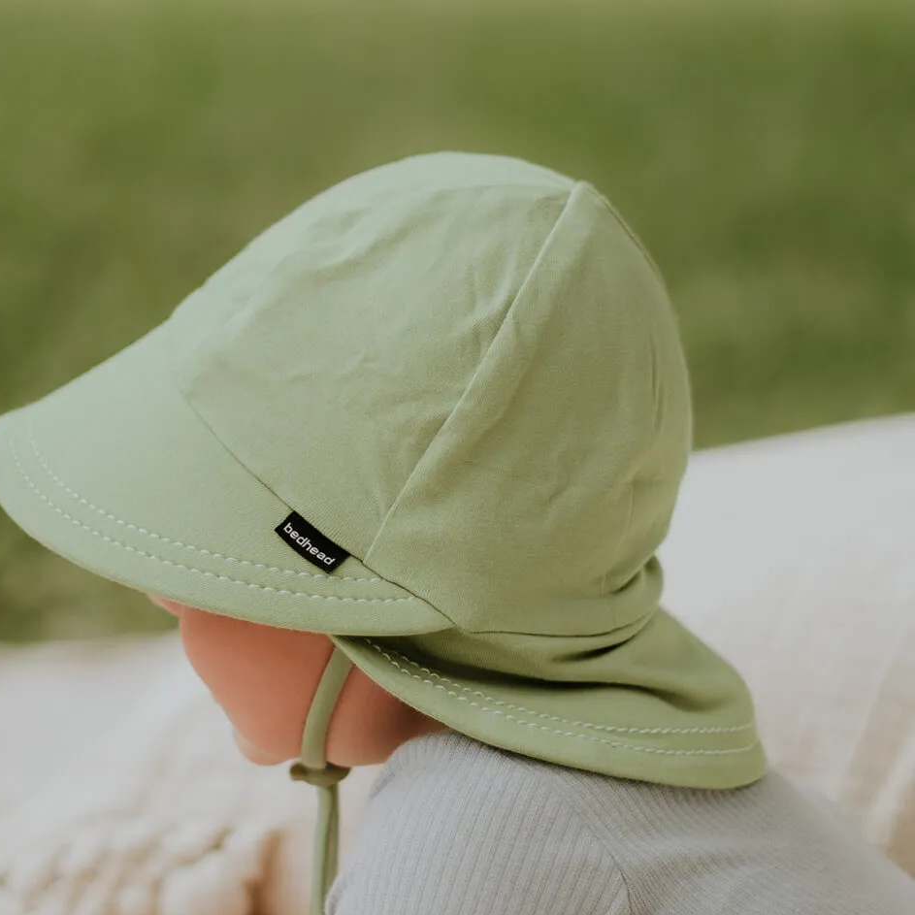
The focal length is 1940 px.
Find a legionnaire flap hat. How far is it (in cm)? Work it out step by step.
Position in the image: (414, 468)
Endpoints: (144, 336), (747, 694)
Apparent span = sqrt((747 - 144)^2 + (694 - 336)^2) = 701 px
Physical span ≈ 23.2 cm
Distance from the camera = focal length * physical span / apparent span = 1940 * 23.2 / 701 = 64.2 cm
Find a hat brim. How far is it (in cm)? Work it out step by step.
Position in the image: (172, 507)
Endpoints: (5, 415), (441, 629)
Apparent span = sqrt((441 - 5)^2 + (629 - 415)^2) = 486 px
Physical span ≈ 16.2 cm
Distance from the camera = focal length * physical span / apparent span = 1940 * 16.2 / 486 = 64.7 cm
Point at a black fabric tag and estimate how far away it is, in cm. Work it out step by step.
Position in the image: (310, 541)
Endpoints: (282, 522), (339, 563)
Apparent span = sqrt((339 - 282)^2 + (563 - 522)^2) = 70 px
Physical span ≈ 2.3 cm
Distance from the camera = focal length * physical span / apparent span = 1940 * 2.3 / 70 = 63.7 cm
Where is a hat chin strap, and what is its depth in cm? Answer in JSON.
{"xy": [327, 801], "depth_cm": 75.0}
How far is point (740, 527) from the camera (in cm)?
88.5
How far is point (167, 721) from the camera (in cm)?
88.7
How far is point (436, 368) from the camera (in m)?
0.627
